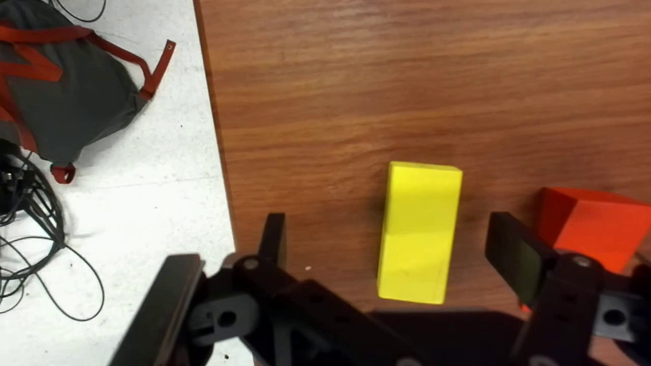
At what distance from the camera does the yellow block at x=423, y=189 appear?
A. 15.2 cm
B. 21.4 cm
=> A.
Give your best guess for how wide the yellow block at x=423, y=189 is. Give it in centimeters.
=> 2.9 cm.
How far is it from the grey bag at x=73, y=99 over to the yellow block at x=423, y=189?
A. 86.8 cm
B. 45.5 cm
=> A.
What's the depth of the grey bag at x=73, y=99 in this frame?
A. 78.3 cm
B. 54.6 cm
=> A.
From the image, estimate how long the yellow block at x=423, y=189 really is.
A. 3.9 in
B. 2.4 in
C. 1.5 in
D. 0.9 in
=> B.
